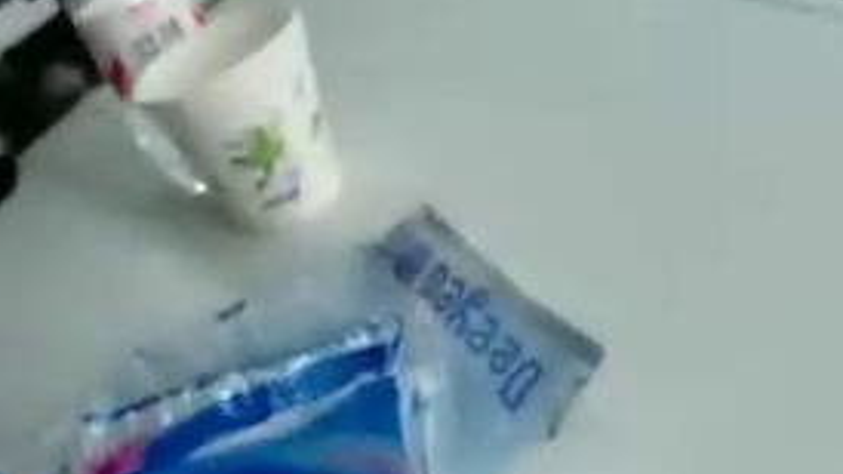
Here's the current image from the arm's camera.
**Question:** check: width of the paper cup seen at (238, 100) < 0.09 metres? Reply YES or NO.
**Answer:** YES.

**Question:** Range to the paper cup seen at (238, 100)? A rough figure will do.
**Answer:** Its depth is about 23 centimetres.

